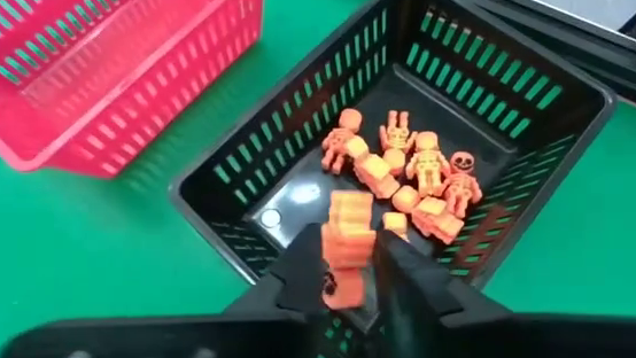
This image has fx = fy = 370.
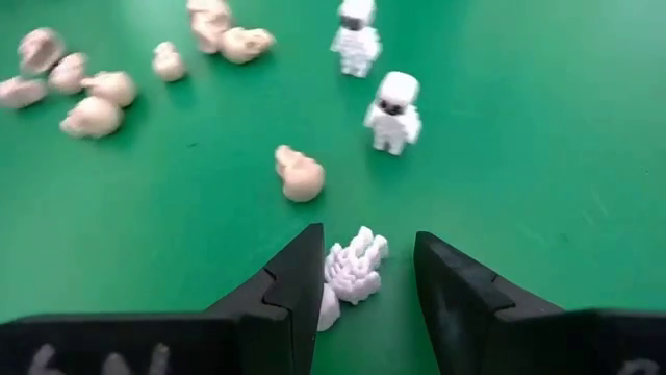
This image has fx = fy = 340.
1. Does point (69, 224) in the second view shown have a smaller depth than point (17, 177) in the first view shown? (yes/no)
Yes
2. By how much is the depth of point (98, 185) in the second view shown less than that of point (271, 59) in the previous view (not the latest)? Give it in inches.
4.0 in
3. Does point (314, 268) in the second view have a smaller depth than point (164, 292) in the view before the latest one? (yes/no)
Yes
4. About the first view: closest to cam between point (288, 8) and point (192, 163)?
Point (192, 163)
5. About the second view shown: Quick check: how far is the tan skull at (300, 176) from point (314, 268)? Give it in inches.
1.4 in
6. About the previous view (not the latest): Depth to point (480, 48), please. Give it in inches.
7.0 in
